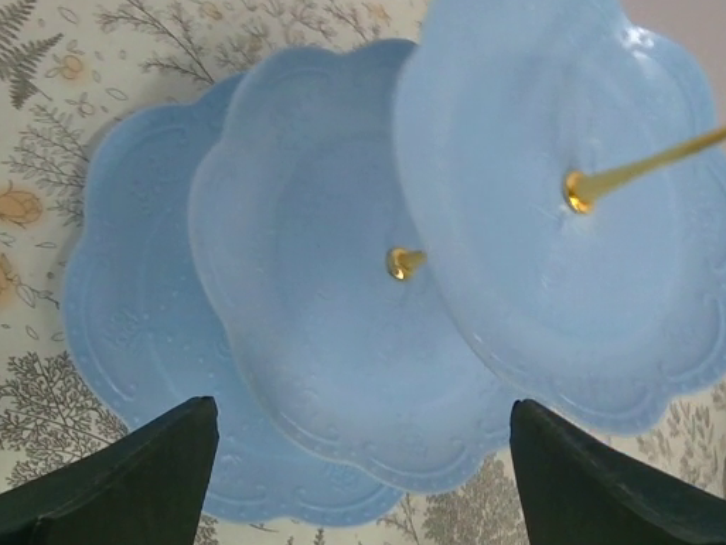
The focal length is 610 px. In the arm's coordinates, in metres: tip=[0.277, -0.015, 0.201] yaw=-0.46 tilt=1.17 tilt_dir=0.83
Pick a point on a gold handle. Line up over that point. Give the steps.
Gold handle: pixel (585, 186)
Spot straight below the gripper: (156, 437)
Error right in the picture: about 0.075 m
Error up in the picture: about 0.075 m
Picture right, in the arm's axes = (cos(yaw), sin(yaw)) = (cos(-0.46), sin(-0.46)) = (0.896, -0.444)
Picture up, in the arm's axes = (-sin(yaw), cos(yaw)) = (0.444, 0.896)
Move = error right * picture right + error up * picture up = 0.075 * (0.896, -0.444) + 0.075 * (0.444, 0.896) = (0.100, 0.034) m
Goal = tip + move = (0.277, -0.015) + (0.100, 0.034) = (0.377, 0.019) m
Length of the move = sqrt(0.100^2 + 0.034^2) = 0.106 m
Already lined up (within 0.02 m)? 0.106 >= 0.02, so no
